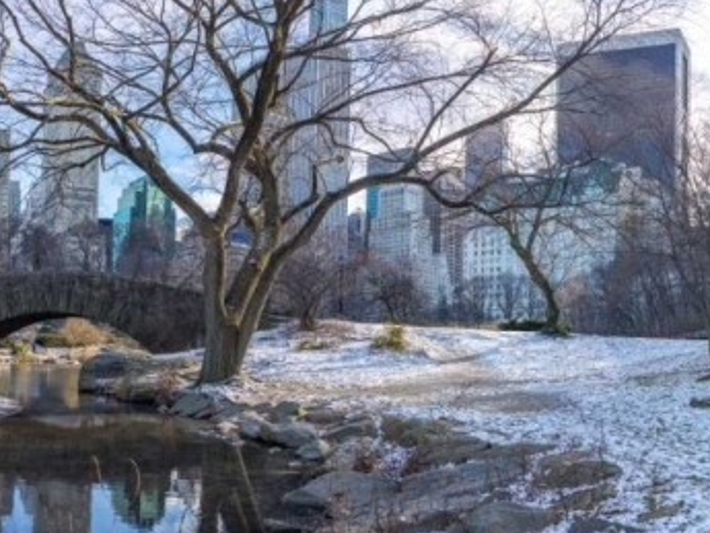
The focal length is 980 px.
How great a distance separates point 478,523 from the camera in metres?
6.82

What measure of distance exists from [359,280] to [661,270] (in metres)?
10.9

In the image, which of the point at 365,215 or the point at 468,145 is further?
the point at 365,215

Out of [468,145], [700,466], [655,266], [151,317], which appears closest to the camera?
[700,466]

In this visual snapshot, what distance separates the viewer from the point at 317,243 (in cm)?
3708

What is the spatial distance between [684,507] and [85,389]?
64.2 ft

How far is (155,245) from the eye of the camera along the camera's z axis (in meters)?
61.1

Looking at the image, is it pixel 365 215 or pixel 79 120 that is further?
pixel 365 215

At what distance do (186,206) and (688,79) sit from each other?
9074 millimetres

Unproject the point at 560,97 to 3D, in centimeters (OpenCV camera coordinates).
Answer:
(339, -282, 1741)

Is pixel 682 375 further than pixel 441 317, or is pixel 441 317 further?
pixel 441 317

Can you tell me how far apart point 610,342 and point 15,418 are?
16.3 metres

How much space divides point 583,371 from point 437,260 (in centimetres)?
5575

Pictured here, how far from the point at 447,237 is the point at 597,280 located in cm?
2848

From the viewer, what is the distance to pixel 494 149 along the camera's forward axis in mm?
20908

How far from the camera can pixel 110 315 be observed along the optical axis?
27459 millimetres

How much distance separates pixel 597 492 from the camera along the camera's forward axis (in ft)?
24.0

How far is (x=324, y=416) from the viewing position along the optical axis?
1480 cm

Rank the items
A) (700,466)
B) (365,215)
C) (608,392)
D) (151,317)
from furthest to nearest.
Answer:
1. (365,215)
2. (151,317)
3. (608,392)
4. (700,466)

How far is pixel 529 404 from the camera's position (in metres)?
13.8

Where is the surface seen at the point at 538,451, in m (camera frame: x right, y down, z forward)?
(1.66, 1.72, 9.40)

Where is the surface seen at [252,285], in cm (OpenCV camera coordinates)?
(-197, 35, 1876)

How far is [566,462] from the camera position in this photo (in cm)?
848
